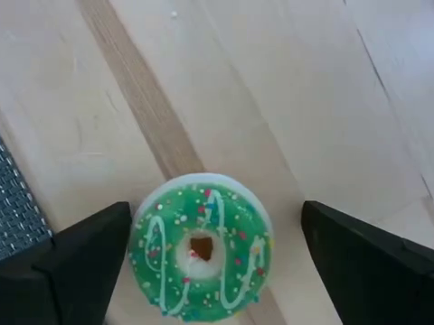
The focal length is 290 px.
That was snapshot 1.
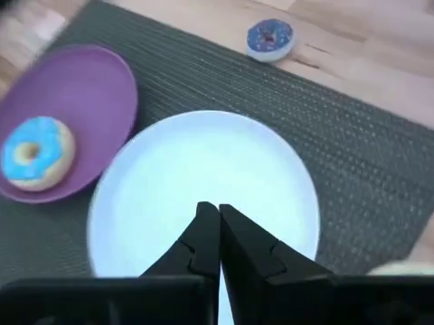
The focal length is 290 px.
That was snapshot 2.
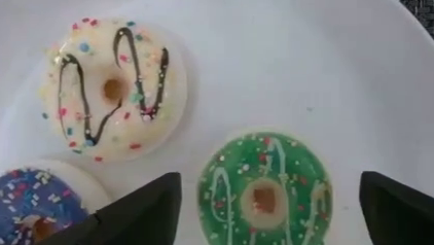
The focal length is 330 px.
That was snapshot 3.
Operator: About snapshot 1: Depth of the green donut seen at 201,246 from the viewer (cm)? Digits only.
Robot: 9.4
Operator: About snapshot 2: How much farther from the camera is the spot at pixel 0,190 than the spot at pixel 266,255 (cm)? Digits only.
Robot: 22.6
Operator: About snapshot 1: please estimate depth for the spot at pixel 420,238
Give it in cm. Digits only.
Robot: 11.5
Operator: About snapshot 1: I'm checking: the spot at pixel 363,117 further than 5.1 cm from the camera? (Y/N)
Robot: Y
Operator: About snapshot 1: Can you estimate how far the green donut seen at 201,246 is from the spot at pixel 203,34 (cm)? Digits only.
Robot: 7.4
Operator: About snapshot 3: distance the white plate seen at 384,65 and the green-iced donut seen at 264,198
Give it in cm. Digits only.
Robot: 6.3
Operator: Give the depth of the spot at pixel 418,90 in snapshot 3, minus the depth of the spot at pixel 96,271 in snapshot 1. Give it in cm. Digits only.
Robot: 3.1
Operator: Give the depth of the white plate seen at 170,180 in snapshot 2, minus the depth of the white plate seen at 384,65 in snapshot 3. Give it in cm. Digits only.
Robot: 16.6
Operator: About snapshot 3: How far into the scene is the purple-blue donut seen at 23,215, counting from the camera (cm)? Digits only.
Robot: 11.7
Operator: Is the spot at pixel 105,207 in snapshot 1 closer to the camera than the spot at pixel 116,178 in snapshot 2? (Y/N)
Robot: Y
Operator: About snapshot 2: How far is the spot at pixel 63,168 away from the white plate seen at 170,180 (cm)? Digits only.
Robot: 11.7
